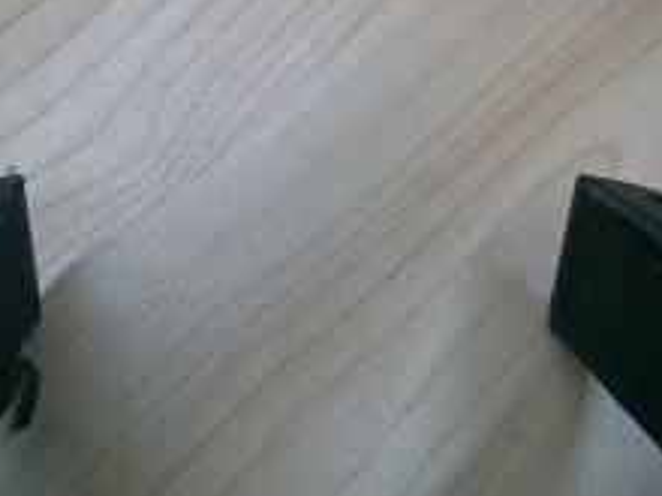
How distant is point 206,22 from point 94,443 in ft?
0.255

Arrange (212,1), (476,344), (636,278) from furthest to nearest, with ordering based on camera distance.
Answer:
(212,1)
(476,344)
(636,278)

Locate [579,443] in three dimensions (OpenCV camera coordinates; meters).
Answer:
(0.035, 0.028, 0.099)

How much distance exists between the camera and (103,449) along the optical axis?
9.0 cm

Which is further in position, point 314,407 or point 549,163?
point 549,163

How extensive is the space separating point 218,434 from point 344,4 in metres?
0.083

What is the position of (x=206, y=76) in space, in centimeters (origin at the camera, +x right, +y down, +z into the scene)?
(-2.3, -3.1, 11.6)

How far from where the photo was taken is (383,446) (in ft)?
0.312

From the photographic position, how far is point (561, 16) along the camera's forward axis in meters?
0.131

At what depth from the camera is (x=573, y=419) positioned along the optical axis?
0.328 ft

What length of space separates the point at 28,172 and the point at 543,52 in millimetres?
96

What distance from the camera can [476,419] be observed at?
9.8 centimetres

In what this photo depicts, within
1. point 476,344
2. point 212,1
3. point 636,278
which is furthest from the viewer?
point 212,1

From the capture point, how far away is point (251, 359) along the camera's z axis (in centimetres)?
9.7

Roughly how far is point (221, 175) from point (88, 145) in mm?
24

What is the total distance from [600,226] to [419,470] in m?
0.041

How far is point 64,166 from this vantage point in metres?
0.106

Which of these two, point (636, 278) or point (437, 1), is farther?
point (437, 1)

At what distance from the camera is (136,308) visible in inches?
3.86

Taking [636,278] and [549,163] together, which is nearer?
[636,278]

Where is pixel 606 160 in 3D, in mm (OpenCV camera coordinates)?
(47, -15, 119)

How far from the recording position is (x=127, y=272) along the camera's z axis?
0.100 meters
